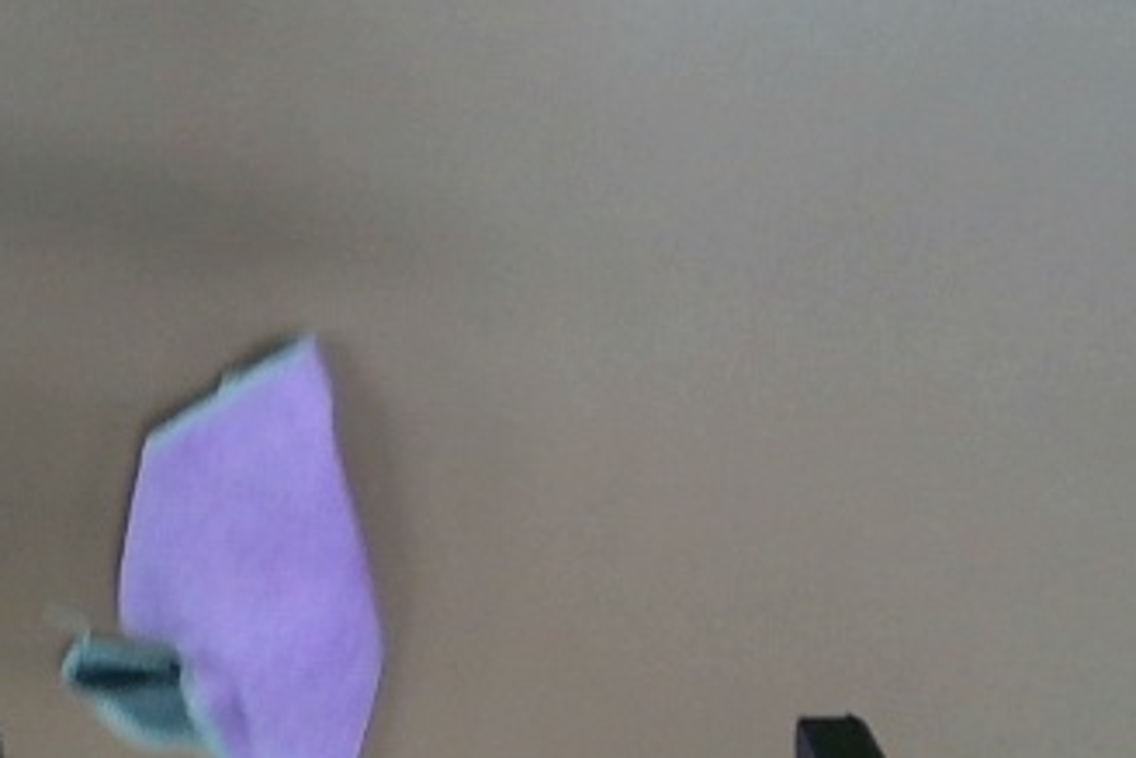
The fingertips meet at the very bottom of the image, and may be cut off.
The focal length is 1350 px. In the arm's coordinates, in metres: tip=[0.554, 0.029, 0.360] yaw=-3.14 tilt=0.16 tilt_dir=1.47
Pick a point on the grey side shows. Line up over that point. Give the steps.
Grey side shows: at (126, 673)
Going straight down, the gripper lands at: (470, 139)
Offset right in the image ~ -0.149 m
Offset up in the image ~ -0.226 m
Image right, in the arm's axes = (cos(yaw), sin(yaw)) = (cos(-3.14), sin(-3.14)) = (-1.000, -0.002)
Image up, in the arm's axes = (-sin(yaw), cos(yaw)) = (0.002, -1.000)
Move = offset right * image right + offset up * image up = -0.149 * (-1.000, -0.002) + (-0.226) * (0.002, -1.000) = (0.149, 0.226) m
New position = tip + move = (0.554, 0.029) + (0.149, 0.226) = (0.703, 0.255) m
Length of the move = sqrt(0.149**2 + 0.226**2) = 0.271 m
Lined up already (within 0.02 m)? 0.271 >= 0.02, so no
